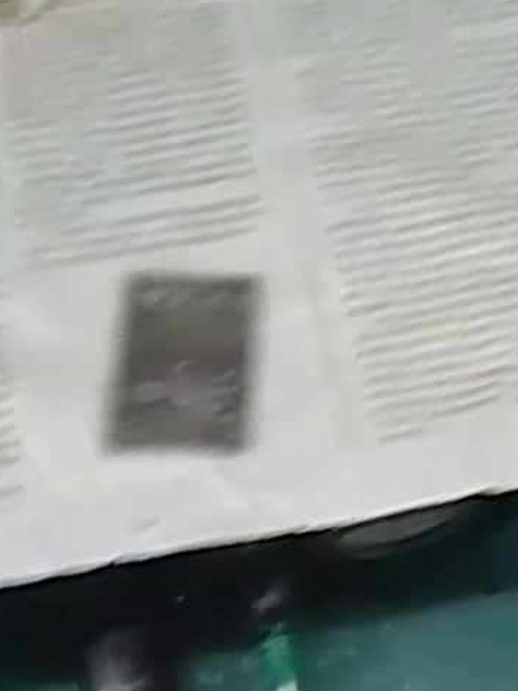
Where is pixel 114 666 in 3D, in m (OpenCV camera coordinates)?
(-0.038, 0.085, 0.297)

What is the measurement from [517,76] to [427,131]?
3.0 cm

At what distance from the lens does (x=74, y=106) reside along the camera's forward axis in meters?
0.32

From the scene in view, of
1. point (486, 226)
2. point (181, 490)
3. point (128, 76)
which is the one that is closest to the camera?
point (181, 490)

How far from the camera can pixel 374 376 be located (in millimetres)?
274

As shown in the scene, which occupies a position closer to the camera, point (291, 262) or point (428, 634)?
point (291, 262)

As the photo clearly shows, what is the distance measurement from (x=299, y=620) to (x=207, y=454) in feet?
0.29

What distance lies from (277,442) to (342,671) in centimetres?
9.8

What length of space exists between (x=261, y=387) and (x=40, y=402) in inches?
2.07

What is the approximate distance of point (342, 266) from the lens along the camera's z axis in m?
0.29

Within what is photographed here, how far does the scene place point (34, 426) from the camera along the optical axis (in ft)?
0.90

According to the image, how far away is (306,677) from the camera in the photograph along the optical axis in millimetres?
327

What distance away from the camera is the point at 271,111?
31.4 centimetres

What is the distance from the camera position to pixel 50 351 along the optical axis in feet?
0.94

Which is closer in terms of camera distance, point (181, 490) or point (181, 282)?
point (181, 490)

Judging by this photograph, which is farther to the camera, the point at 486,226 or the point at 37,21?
the point at 37,21

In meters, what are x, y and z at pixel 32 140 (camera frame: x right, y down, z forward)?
(-0.059, -0.054, 0.317)

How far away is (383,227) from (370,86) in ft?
0.15

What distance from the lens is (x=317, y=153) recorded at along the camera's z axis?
0.31 meters

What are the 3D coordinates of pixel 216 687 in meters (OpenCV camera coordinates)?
(-0.013, 0.102, 0.330)

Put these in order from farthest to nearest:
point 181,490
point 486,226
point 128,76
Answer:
point 128,76
point 486,226
point 181,490

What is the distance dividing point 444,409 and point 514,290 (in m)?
0.04

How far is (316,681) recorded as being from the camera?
327mm
